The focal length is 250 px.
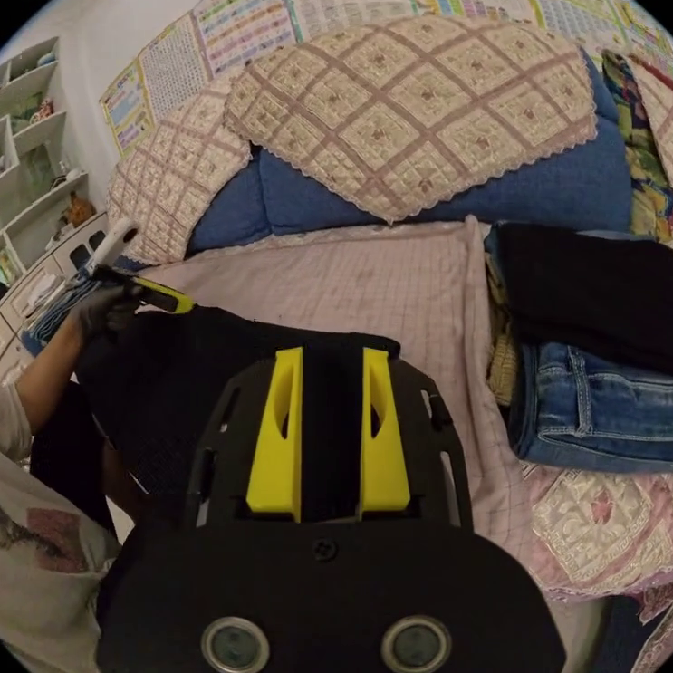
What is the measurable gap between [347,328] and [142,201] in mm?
1111

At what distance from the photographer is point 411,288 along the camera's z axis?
41.3cm

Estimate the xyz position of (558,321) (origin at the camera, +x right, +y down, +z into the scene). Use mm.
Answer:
(186, -16, 166)

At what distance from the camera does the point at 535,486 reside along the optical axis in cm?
17.3

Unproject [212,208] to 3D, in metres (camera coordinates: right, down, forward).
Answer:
(-0.410, -0.428, 0.736)

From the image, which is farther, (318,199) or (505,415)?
(318,199)

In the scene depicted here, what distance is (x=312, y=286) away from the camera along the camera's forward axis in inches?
19.29

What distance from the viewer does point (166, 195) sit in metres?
0.761

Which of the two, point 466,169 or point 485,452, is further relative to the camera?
point 466,169

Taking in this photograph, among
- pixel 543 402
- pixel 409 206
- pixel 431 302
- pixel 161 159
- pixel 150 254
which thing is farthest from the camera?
pixel 150 254

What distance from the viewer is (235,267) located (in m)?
0.664

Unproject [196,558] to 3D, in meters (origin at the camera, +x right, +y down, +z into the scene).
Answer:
(-0.031, 0.048, 0.037)

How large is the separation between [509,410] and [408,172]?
520mm

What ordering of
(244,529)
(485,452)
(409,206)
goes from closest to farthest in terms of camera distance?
(244,529)
(485,452)
(409,206)

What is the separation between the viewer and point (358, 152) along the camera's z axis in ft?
1.685

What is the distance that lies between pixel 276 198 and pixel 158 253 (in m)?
0.608

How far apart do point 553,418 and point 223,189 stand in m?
0.940

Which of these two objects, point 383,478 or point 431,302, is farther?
point 431,302

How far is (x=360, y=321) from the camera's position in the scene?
0.387 meters

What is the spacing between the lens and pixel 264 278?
0.567m

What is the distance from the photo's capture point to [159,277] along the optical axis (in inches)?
33.14

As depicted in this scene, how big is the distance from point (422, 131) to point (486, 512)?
66.7 centimetres

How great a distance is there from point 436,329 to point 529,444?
200 mm
